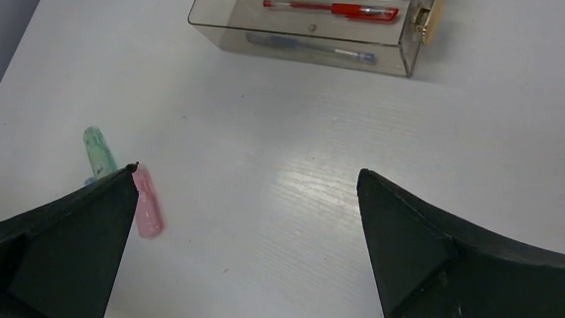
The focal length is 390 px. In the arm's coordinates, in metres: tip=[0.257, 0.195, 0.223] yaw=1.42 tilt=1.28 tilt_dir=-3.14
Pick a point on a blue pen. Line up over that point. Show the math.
Blue pen: at (311, 47)
Spot straight below the gripper: (372, 233)
Error right in the picture ≈ -0.029 m
Error up in the picture ≈ 0.163 m
Picture right, in the arm's axes = (cos(yaw), sin(yaw)) = (cos(1.42), sin(1.42)) = (0.150, 0.989)
Picture up, in the arm's axes = (-sin(yaw), cos(yaw)) = (-0.989, 0.150)
Move = error right × picture right + error up × picture up = -0.029 × (0.150, 0.989) + 0.163 × (-0.989, 0.150) = (-0.166, -0.004) m
Goal = tip + move = (0.257, 0.195) + (-0.166, -0.004) = (0.091, 0.191) m
Length of the move = √((-0.166)² + (-0.004)²) = 0.166 m
Lined up already (within 0.02 m)? 0.166 ≥ 0.02, so no
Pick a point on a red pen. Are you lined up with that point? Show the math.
Red pen: at (331, 8)
Spot straight below the gripper: (372, 233)
Error right in the picture ≈ -0.016 m
Error up in the picture ≈ 0.223 m
Picture right, in the arm's axes = (cos(yaw), sin(yaw)) = (cos(1.42), sin(1.42)) = (0.150, 0.989)
Picture up, in the arm's axes = (-sin(yaw), cos(yaw)) = (-0.989, 0.150)
Move = error right × picture right + error up × picture up = -0.016 × (0.150, 0.989) + 0.223 × (-0.989, 0.150) = (-0.223, 0.018) m
Goal = tip + move = (0.257, 0.195) + (-0.223, 0.018) = (0.034, 0.213) m
Length of the move = √((-0.223)² + 0.018²) = 0.224 m
Lined up (within 0.02 m)? 0.224 ≥ 0.02, so no
